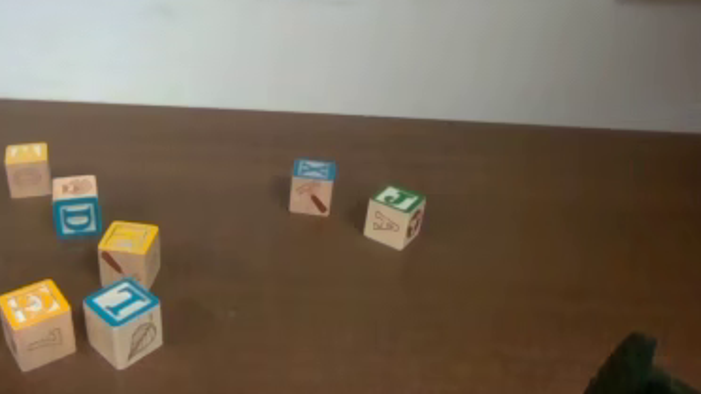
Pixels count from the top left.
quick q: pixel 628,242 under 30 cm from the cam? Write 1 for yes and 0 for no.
0
